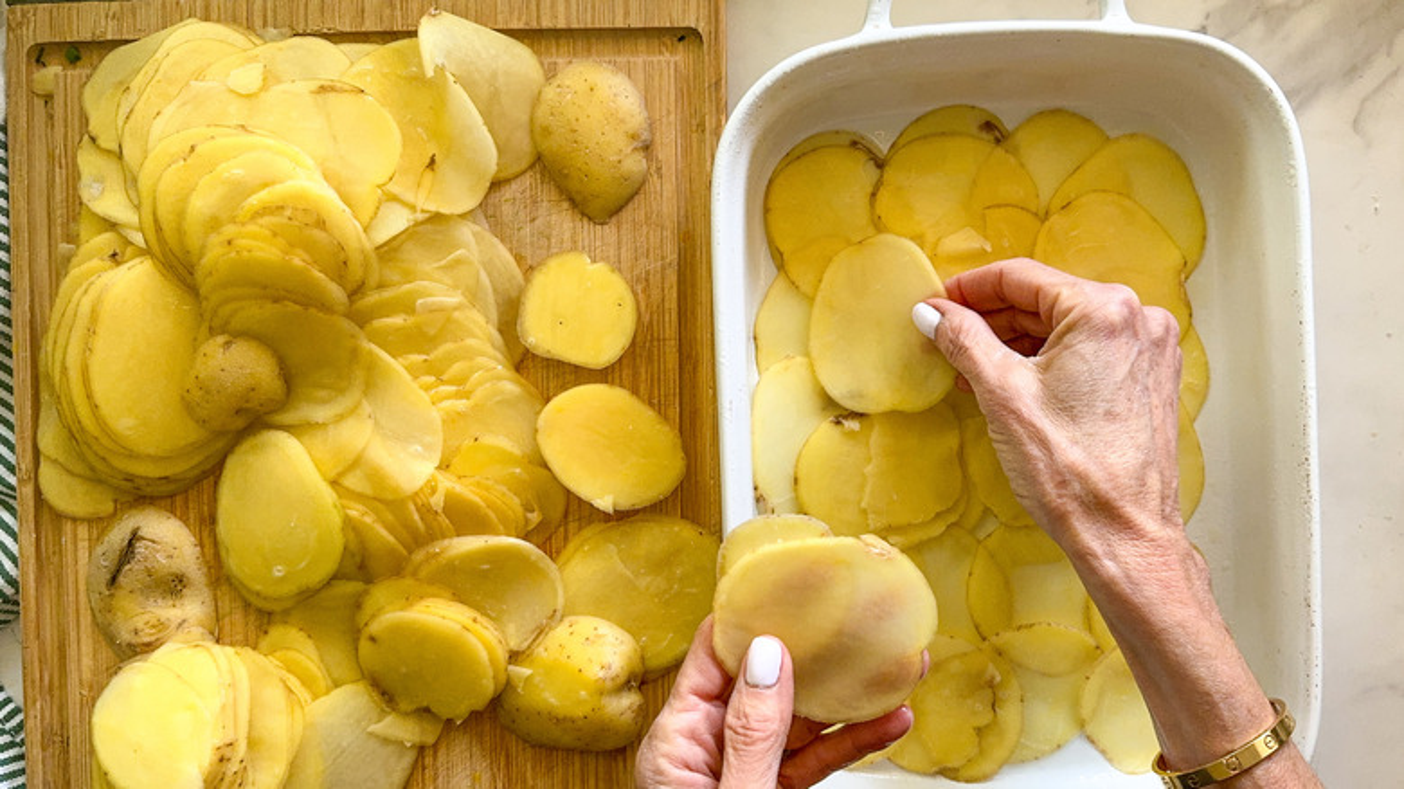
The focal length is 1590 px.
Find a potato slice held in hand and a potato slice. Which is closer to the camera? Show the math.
Potato slice held in hand: pixel (830, 622), depth ≈ 51.0 cm
Potato slice: pixel (305, 125), depth ≈ 56.5 cm
Comparison: 51.0 < 56.5
Closer to the camera: potato slice held in hand
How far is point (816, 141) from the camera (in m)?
0.578
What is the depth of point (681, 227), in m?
0.586
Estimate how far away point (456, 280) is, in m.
0.573
